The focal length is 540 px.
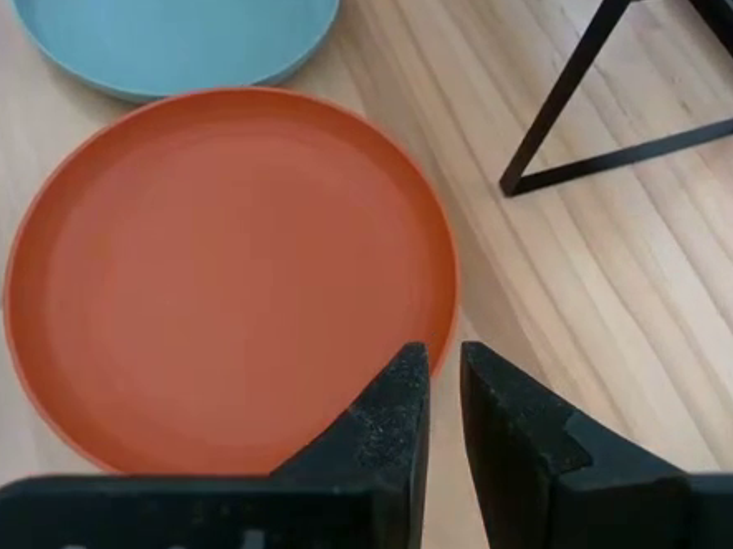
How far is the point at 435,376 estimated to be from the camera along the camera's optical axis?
23.6 cm

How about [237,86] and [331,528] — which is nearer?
[331,528]

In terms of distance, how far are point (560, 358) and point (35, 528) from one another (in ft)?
0.862

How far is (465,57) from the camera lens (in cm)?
33.9

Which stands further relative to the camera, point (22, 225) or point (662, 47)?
point (662, 47)

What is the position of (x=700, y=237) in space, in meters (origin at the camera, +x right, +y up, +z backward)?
(0.198, 0.022, -0.305)

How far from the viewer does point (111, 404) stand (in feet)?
0.783

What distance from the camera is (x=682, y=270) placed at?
295 millimetres

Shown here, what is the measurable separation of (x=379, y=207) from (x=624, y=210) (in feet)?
0.480

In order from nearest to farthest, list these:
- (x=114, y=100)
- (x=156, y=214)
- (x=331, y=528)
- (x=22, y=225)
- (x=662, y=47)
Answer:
1. (x=331, y=528)
2. (x=22, y=225)
3. (x=156, y=214)
4. (x=114, y=100)
5. (x=662, y=47)

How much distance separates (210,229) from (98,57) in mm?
126

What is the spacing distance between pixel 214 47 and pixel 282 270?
14.7 cm

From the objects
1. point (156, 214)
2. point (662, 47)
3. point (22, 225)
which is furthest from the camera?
point (662, 47)

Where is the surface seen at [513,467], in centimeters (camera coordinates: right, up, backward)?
(2.0, -2.6, -7.2)

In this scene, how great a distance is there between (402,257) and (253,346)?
8.6cm

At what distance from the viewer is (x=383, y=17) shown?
0.345 meters

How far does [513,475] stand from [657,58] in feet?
1.252

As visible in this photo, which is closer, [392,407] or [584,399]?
[392,407]

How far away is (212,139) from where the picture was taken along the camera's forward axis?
28.6 cm

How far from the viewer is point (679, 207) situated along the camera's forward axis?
311mm

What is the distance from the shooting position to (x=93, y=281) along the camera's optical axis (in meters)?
0.261

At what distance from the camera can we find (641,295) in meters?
0.286

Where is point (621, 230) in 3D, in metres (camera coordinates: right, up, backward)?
(0.148, 0.025, -0.301)
